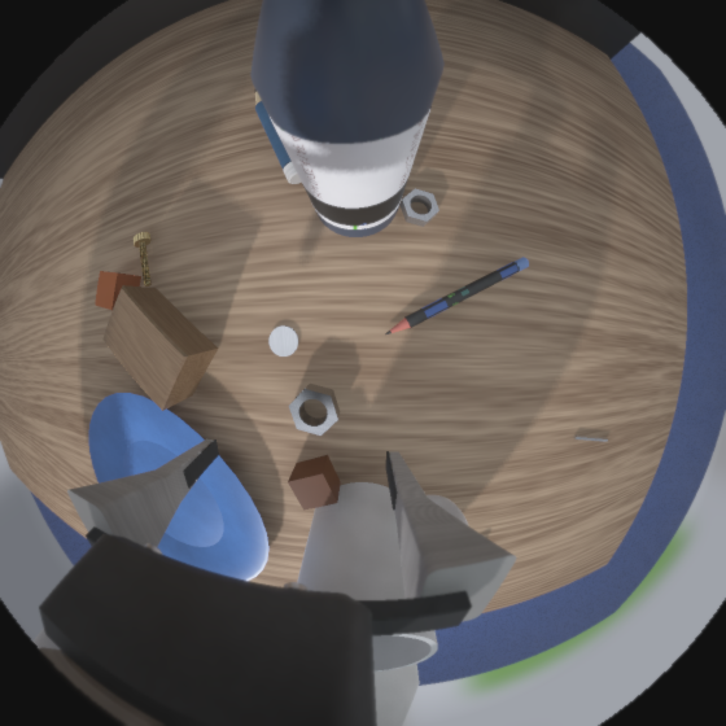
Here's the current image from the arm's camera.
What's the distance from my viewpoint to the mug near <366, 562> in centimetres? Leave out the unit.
10.3
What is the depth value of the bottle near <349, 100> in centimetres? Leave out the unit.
3.8
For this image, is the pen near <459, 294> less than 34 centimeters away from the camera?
Yes
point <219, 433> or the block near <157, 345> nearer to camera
block near <157, 345>
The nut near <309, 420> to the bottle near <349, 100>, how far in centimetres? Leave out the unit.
15.3
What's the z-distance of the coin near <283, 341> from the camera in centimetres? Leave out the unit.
15.5
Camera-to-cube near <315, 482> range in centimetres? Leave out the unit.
14.7
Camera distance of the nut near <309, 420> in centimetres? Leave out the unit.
15.8
